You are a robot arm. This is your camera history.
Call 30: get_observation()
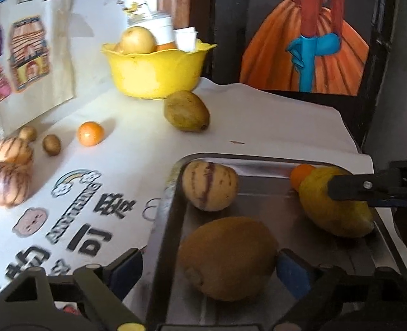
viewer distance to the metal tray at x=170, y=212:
8.3 inches.
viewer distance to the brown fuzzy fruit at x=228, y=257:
5.6 inches.
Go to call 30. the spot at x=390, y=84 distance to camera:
44.9 inches.
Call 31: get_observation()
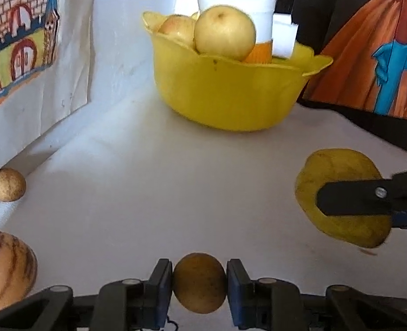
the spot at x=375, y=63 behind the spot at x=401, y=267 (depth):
18.7 inches.
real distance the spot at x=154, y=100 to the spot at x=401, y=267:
12.5 inches.
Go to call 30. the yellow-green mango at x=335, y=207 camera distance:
7.2 inches.
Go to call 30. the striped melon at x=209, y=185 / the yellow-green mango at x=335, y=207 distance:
3.9 inches.
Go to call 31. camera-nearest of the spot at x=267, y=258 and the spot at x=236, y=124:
The spot at x=267, y=258.
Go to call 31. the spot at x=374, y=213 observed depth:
5.9 inches.
